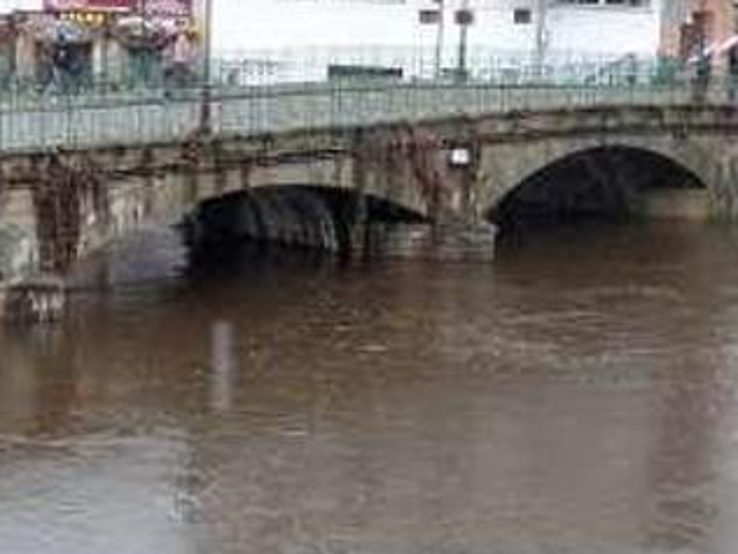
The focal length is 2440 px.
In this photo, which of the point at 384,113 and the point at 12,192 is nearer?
the point at 12,192

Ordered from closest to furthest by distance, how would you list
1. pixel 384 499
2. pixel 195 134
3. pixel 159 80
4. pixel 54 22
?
1. pixel 384 499
2. pixel 195 134
3. pixel 159 80
4. pixel 54 22

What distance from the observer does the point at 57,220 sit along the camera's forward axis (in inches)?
1580

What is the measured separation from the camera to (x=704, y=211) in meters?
55.6

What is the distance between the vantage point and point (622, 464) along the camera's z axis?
107 feet

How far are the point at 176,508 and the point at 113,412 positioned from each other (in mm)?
5235

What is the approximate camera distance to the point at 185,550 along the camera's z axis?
2758cm

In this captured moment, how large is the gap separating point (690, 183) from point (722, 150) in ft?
3.53

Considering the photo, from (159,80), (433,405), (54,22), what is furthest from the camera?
(54,22)

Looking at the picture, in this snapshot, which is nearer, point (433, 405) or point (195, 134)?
point (433, 405)

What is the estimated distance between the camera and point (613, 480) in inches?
1250

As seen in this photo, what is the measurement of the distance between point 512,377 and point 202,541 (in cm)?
1089

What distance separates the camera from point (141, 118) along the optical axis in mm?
43403

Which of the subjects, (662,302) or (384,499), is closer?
(384,499)

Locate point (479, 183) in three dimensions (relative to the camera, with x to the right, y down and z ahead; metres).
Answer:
(2.19, -1.88, 49.44)

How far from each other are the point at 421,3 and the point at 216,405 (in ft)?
109

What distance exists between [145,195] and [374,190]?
647 centimetres

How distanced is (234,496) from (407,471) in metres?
2.69

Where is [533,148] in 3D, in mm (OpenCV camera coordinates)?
(3354, -2655, 50868)

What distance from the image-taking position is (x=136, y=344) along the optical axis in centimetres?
3933

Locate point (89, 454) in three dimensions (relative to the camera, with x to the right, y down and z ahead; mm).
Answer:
(-3663, 2337, 31923)

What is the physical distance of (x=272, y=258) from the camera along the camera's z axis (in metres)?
48.9

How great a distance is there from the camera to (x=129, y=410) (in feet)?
113
